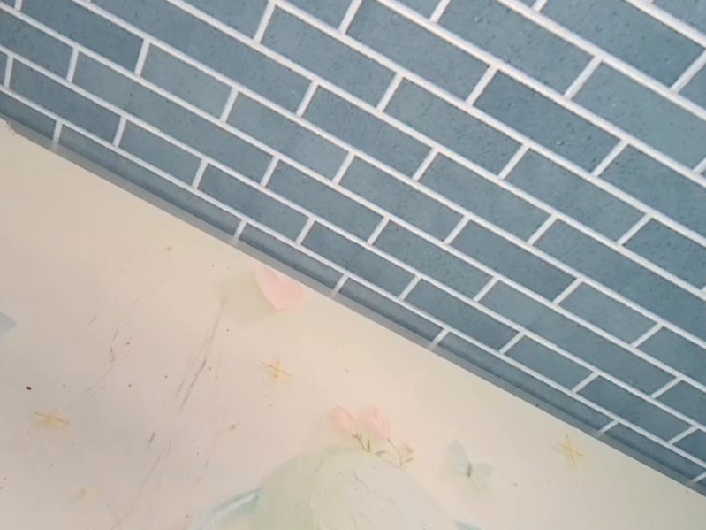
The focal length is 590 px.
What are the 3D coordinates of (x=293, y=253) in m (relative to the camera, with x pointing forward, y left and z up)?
(0.618, 0.067, 0.010)

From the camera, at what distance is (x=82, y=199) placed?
515 mm

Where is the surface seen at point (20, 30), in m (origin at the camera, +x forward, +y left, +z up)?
(0.497, 0.311, 0.204)

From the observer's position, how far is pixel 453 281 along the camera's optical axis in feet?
2.046

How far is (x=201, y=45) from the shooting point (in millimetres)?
499

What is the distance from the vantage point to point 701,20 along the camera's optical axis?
0.472 meters

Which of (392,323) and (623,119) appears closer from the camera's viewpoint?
(623,119)

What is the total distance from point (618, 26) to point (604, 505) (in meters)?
0.414

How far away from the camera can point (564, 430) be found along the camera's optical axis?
67.6cm

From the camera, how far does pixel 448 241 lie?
1.959ft

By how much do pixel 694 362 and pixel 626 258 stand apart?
14.7 cm

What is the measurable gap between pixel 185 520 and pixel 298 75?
1.116 feet

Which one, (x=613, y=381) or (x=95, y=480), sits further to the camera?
(x=613, y=381)

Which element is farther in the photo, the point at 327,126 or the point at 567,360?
the point at 567,360

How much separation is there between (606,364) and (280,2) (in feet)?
1.566

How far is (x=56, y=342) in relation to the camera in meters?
0.417

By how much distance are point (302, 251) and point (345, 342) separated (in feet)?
0.321

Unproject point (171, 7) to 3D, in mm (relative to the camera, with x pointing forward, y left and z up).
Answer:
(481, 158, 207)

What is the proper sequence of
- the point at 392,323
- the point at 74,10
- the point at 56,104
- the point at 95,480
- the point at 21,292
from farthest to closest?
the point at 392,323 > the point at 56,104 > the point at 74,10 > the point at 21,292 > the point at 95,480

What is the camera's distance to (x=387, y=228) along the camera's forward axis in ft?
1.946

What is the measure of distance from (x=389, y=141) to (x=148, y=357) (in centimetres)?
27.1

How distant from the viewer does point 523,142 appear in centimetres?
53.3

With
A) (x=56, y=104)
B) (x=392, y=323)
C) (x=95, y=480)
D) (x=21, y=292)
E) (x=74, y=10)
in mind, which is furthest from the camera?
(x=392, y=323)
